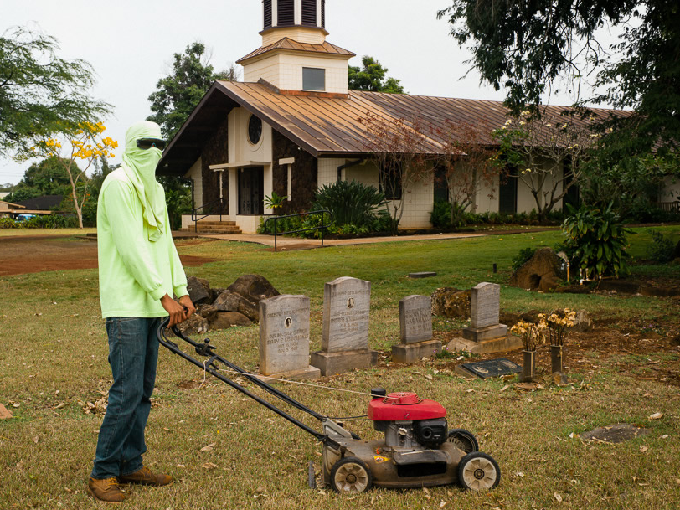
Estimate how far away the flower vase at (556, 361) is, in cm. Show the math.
Opposite edges: (556, 345), (556, 372)
Real span ≈ 25.7 cm
Span in the image = 372 − 345 = 27 px
Focal length ≈ 730 px
Distance from the camera = focal length × real span ÷ span in the image = 730 × 25.7 ÷ 27 = 694.9 cm
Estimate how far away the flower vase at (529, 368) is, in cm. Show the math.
Opposite edges: (529, 350), (527, 382)
Real span ≈ 29.1 cm
Span in the image = √((529 − 527)² + (382 − 350)²) = 32 px
Distance from the camera = focal length × real span ÷ span in the image = 730 × 29.1 ÷ 32 = 663.8 cm
